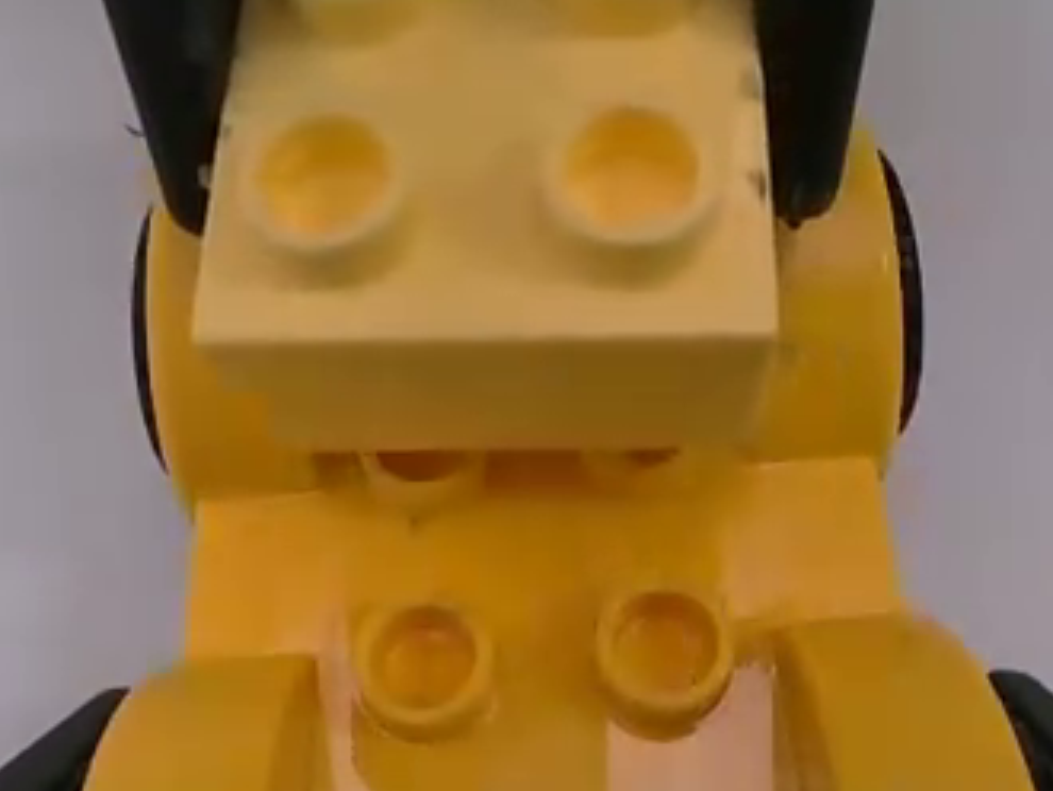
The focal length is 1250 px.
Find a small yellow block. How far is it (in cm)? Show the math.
Location: (489, 234)
Edges: (219, 150), (764, 134)
Apparent span = √((764 - 219)² + (150 - 134)²) = 545 px
Actual span ≈ 3.3 cm
Distance from the camera = focal length × actual span / apparent span = 1250 × 3.3 / 545 = 7.6 cm
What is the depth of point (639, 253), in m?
0.07
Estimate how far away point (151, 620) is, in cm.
11.1
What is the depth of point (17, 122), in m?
0.14
